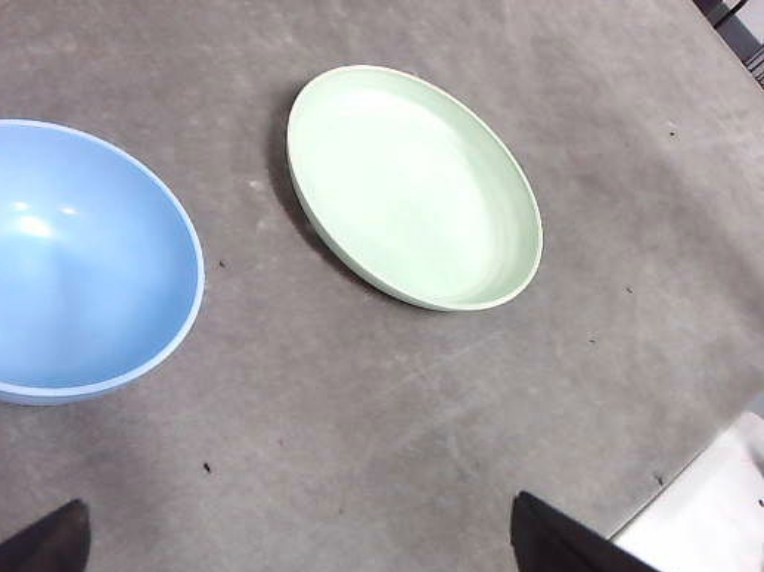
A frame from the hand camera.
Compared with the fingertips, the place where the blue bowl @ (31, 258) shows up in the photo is higher.
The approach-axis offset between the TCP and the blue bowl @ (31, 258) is 22 cm.
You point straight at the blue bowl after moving 13 cm left and 0 cm up.
